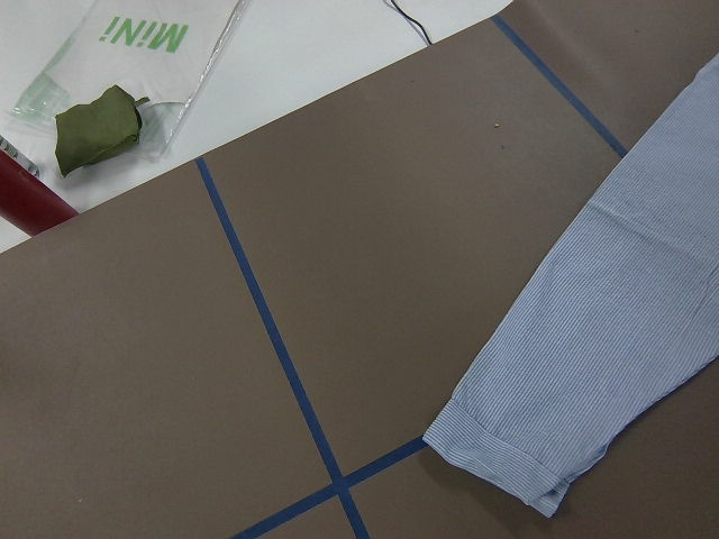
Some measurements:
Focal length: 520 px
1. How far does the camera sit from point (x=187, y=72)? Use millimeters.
Roughly 823 millimeters.
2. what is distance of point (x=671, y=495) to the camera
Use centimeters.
Roughly 40.8 centimeters.
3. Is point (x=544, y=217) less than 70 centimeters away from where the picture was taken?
Yes.
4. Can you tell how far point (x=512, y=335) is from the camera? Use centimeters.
Roughly 47.6 centimeters.
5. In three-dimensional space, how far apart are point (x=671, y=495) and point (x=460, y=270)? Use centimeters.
Roughly 25.3 centimeters.
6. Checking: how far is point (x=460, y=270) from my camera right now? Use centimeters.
Roughly 51.2 centimeters.
